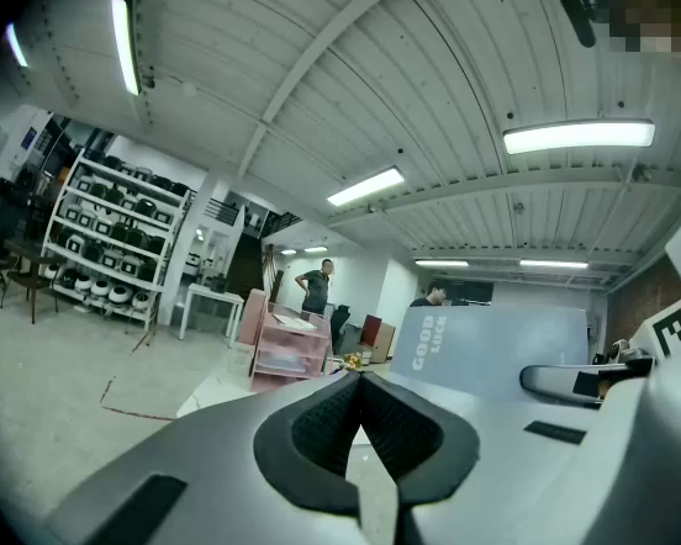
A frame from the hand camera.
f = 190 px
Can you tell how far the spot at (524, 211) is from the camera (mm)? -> 1801 millimetres.
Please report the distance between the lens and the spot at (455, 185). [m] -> 1.958 metres.
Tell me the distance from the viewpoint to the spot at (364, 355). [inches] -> 132.6 inches.
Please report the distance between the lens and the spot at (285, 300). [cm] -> 632.3 centimetres.
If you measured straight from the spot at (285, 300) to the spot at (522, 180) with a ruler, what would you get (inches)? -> 258.4 inches.
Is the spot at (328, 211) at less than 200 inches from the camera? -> Yes.
